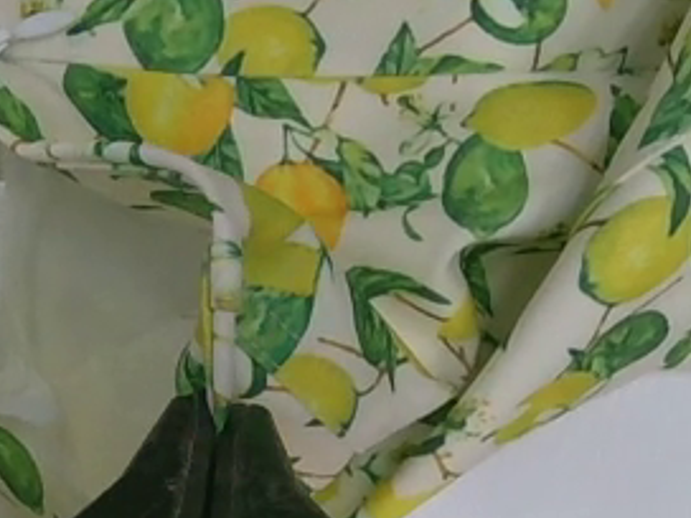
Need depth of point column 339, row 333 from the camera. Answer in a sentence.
The depth of point column 339, row 333 is 200 mm.
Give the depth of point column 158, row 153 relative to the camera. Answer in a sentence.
The scene depth at point column 158, row 153 is 184 mm.
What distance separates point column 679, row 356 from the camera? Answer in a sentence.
Point column 679, row 356 has a depth from the camera of 217 mm.
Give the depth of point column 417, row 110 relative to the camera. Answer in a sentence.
Point column 417, row 110 lies at roughly 199 mm from the camera.
